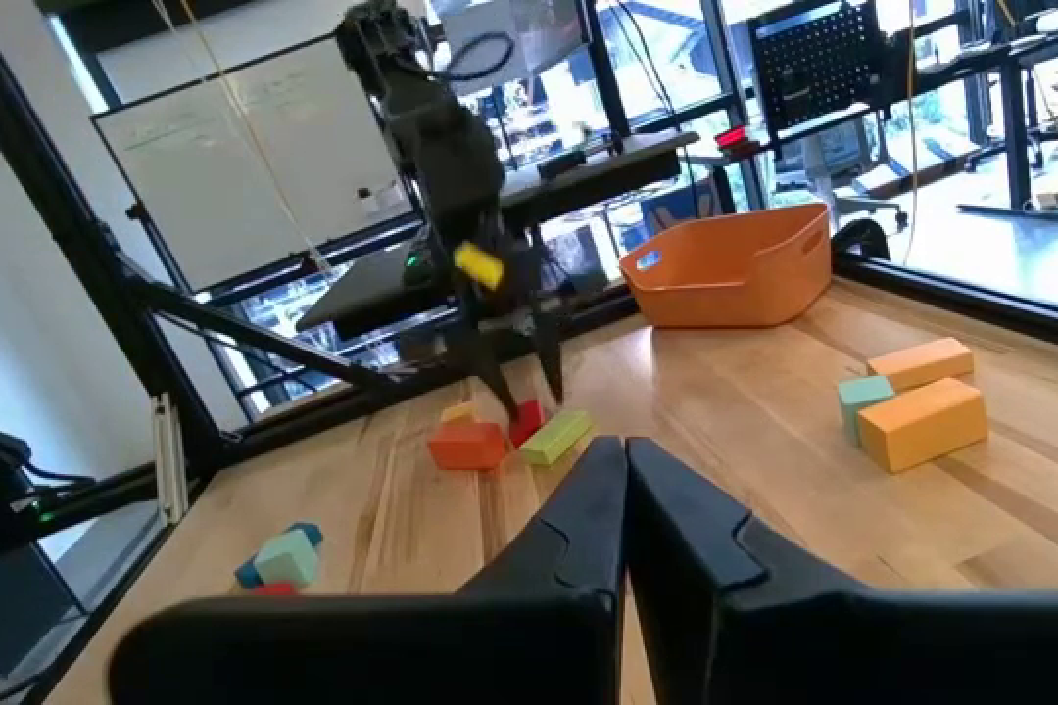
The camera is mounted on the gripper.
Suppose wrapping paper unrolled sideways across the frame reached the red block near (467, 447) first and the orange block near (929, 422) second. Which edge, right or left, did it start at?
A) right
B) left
B)
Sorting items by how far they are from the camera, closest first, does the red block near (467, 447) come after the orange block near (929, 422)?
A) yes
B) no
A)
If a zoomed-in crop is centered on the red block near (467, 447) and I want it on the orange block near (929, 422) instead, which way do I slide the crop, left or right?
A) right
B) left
A)
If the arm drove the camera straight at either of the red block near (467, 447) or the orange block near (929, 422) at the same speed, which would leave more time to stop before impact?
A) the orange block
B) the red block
B)
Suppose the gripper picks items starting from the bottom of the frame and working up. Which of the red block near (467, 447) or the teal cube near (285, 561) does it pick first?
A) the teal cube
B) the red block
A)
